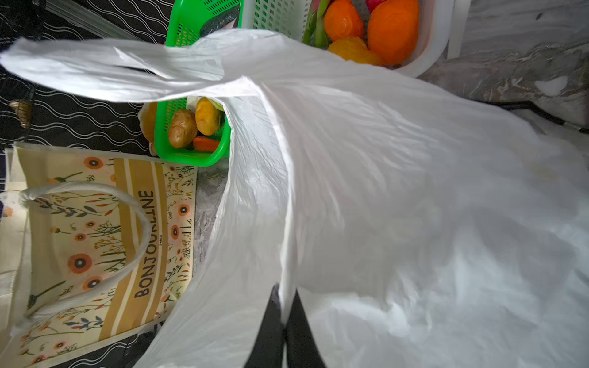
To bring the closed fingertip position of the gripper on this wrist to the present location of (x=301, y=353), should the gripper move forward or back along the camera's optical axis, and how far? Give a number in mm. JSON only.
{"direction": "back", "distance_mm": 36}

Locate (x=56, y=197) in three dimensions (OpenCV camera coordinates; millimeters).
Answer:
(-352, 28, 317)

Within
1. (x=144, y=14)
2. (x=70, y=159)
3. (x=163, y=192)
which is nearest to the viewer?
(x=70, y=159)

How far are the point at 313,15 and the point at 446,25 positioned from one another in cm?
20.2

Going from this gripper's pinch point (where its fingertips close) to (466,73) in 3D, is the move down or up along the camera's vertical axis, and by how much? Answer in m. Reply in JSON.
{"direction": "up", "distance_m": 0.167}

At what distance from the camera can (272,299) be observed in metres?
0.083

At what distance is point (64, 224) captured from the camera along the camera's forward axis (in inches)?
12.51

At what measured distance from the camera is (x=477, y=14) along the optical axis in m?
0.242

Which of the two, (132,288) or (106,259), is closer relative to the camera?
(106,259)

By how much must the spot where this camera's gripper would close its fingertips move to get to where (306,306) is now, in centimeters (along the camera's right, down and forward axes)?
(1.9, 4.7, 7.2)

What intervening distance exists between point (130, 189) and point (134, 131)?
13.50 inches

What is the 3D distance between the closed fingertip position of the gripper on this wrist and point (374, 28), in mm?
284

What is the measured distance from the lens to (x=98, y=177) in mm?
376

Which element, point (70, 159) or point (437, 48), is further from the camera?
point (70, 159)

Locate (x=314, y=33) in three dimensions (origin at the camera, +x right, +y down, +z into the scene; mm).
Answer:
(49, -221, 335)

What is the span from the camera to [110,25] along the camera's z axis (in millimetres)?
600

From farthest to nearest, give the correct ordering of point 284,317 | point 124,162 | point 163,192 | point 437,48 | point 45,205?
1. point 163,192
2. point 124,162
3. point 45,205
4. point 437,48
5. point 284,317

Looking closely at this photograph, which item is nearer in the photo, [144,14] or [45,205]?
[45,205]

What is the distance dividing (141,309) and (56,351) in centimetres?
11.6

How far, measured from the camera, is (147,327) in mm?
429

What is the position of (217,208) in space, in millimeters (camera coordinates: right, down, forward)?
(-157, 67, 485)

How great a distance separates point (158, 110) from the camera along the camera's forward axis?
492mm

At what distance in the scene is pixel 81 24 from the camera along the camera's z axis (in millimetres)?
562

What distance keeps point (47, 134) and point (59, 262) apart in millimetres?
396

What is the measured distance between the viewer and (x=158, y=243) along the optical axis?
0.440 metres

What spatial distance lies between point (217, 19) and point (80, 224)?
1.584 feet

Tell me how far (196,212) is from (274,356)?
0.526 m
